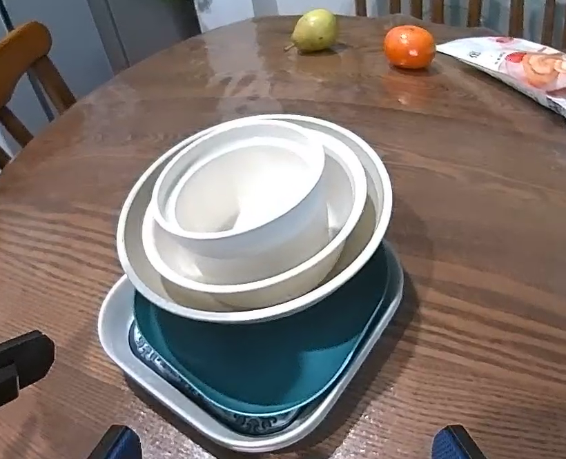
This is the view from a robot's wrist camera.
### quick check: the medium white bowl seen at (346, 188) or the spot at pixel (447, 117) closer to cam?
the medium white bowl seen at (346, 188)

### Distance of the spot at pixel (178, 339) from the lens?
22.1 cm

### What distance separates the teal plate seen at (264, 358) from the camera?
21.1 cm

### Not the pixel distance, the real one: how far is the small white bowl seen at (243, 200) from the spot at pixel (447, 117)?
26.1 cm

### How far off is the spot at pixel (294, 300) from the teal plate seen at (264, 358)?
5.6 cm

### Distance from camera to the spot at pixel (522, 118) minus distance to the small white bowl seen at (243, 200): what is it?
15.3 cm

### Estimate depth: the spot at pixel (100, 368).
23.7 cm

